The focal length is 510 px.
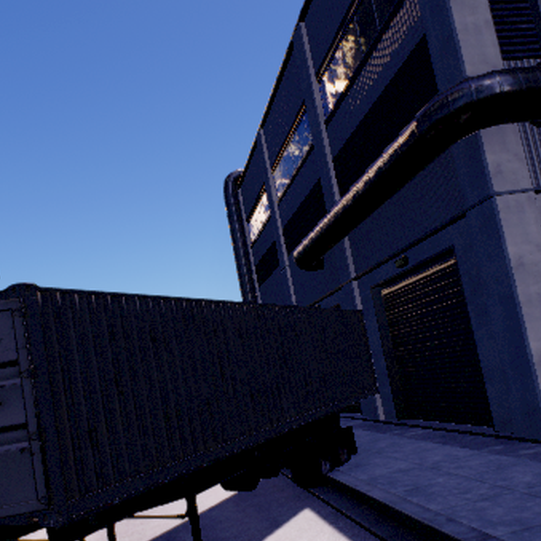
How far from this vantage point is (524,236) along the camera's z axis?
35.3 ft

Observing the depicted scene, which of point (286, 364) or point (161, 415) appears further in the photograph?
point (286, 364)

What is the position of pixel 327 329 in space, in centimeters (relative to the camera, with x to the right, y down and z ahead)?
(135, 146, 1214)

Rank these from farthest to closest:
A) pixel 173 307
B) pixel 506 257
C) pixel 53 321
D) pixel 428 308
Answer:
pixel 428 308, pixel 506 257, pixel 173 307, pixel 53 321

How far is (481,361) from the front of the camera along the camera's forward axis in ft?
39.4

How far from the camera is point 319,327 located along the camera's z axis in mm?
11811

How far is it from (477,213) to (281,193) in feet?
51.1

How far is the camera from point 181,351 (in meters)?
7.07

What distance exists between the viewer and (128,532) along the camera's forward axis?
8988 mm

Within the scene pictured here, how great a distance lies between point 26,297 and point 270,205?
23.1 metres

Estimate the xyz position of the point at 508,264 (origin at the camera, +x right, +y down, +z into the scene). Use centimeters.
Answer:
(477, -6, 1059)

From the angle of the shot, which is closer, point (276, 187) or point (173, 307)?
point (173, 307)

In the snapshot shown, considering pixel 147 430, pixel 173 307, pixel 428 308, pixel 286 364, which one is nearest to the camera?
pixel 147 430

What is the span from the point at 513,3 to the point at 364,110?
492 cm

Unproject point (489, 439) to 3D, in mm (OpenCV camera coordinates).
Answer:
(4927, 3868, 11379)

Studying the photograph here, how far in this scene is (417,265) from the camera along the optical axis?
1442cm

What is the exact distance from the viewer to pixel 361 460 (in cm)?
1071

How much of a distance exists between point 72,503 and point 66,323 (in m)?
1.90

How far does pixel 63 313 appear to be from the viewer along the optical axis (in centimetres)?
551

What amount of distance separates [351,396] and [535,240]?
5283mm

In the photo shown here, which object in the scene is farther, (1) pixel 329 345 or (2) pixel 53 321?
(1) pixel 329 345

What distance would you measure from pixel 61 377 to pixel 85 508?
1.39 metres

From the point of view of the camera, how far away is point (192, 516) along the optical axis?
6502 mm
